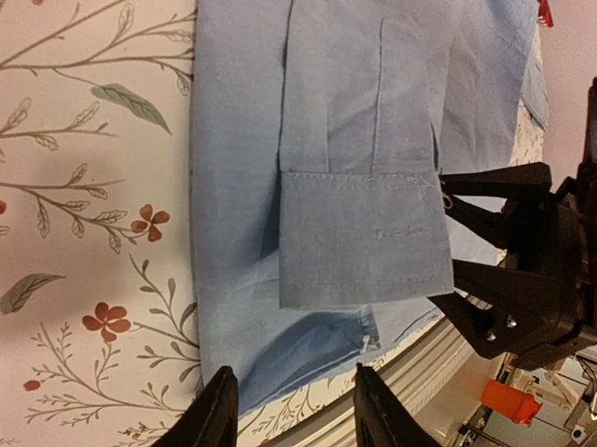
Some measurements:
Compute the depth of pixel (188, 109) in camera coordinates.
0.116 meters
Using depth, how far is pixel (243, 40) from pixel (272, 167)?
0.056 meters
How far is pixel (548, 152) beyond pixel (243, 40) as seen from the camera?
0.413 meters
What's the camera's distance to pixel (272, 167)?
0.135 meters
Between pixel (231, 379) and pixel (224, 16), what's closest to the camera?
pixel (231, 379)
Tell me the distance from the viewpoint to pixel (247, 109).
0.124 meters
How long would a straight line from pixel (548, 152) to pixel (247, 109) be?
0.707 meters
